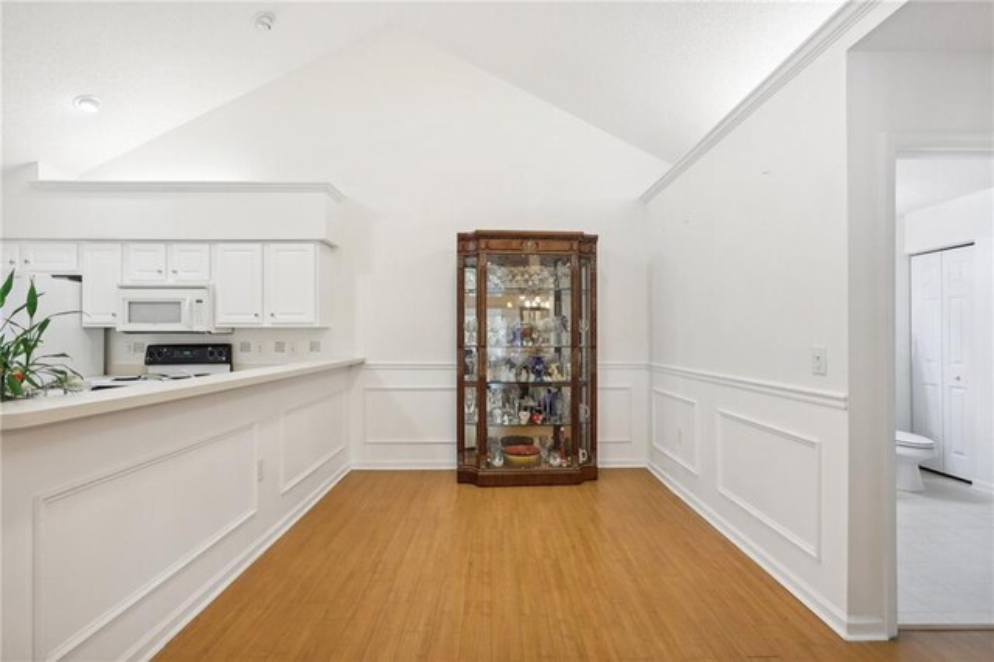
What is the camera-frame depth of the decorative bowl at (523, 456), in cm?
398.6
